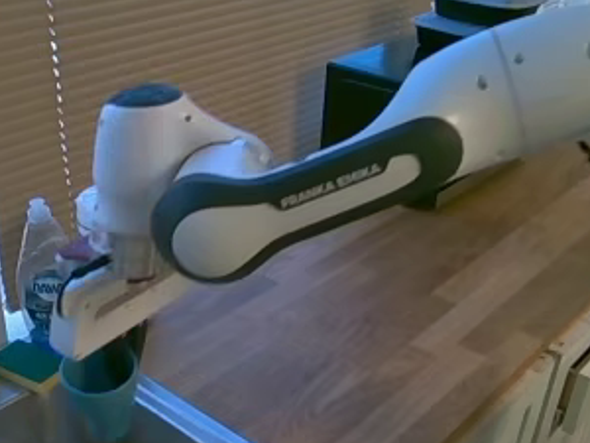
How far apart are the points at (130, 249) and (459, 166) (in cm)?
31.1
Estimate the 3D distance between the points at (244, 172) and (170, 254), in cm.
9.8
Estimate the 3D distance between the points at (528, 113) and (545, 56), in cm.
4.4
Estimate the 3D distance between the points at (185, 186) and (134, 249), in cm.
13.2
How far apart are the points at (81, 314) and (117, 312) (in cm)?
5.7
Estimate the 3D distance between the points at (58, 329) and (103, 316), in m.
0.047
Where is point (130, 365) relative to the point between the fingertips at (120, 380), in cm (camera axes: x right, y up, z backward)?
1.3, 2.0, 2.0
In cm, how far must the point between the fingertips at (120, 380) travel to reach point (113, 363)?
3.4
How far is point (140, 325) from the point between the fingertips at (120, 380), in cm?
8.1
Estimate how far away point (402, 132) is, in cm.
62.2
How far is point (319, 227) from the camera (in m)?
0.655
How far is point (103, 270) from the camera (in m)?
0.792
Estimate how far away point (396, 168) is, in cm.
63.0
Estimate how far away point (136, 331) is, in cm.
87.7
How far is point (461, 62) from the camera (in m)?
0.642
